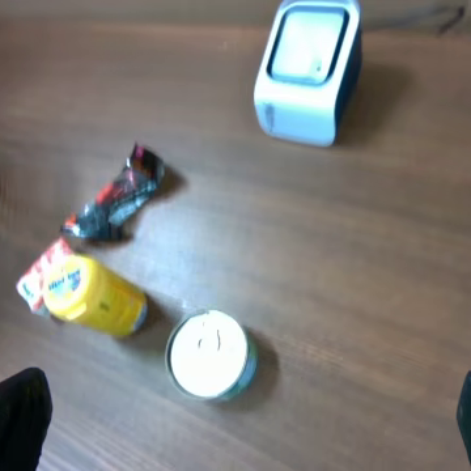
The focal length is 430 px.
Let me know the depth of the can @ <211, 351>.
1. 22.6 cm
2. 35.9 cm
2

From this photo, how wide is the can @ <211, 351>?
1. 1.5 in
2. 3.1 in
2

